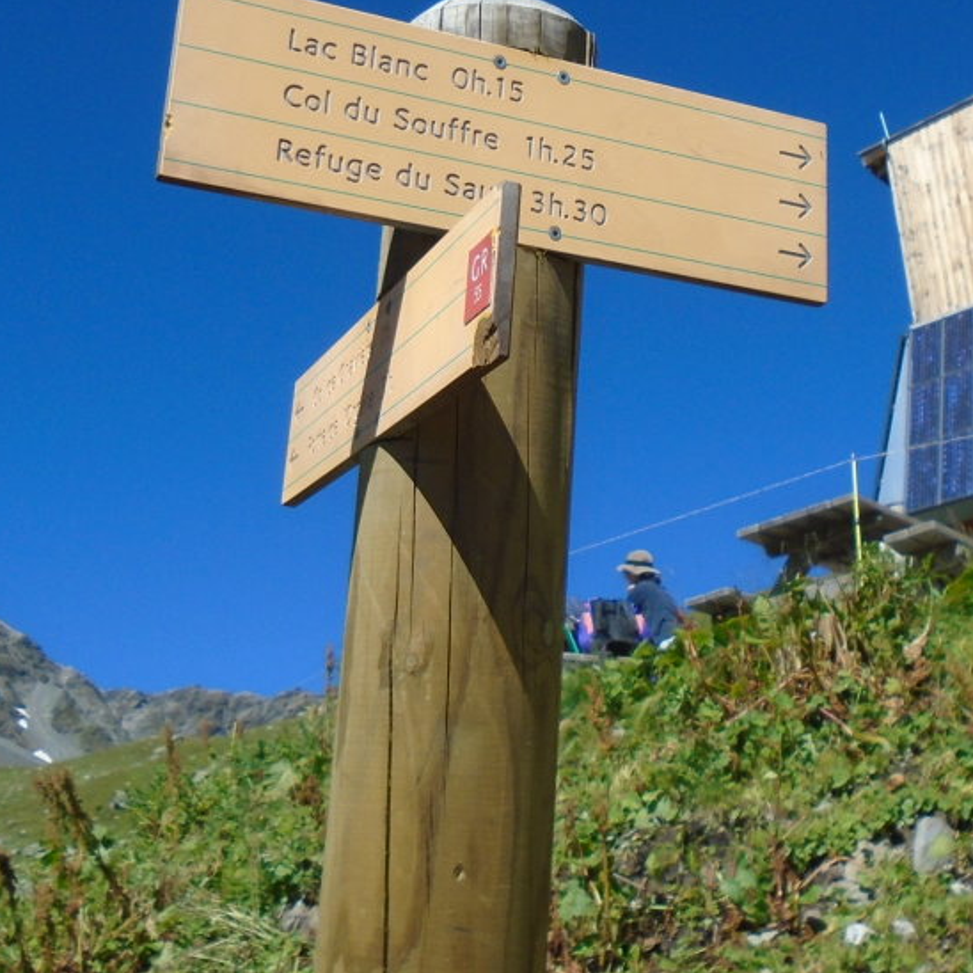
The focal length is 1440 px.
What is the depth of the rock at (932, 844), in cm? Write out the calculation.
Edges: (932, 813), (932, 874)
Physical size ≈ 19.8 cm
Size in pixels = 874 - 813 = 61 px
Depth = focal length · physical size / size in pixels = 1440 · 19.8 / 61 = 467.4 cm
